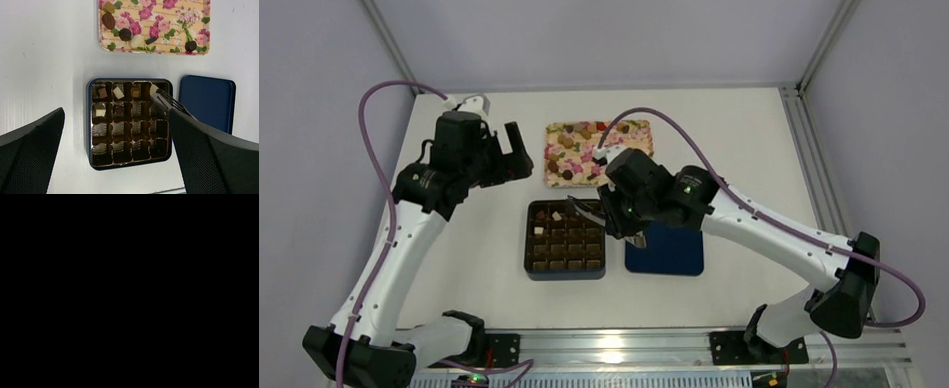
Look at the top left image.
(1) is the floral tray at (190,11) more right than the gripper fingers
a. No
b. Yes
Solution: b
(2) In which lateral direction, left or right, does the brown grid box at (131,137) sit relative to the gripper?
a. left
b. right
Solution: b
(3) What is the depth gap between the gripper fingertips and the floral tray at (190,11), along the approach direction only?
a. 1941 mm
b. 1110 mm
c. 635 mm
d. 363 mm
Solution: d
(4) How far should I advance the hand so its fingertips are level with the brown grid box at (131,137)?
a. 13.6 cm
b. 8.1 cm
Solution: b
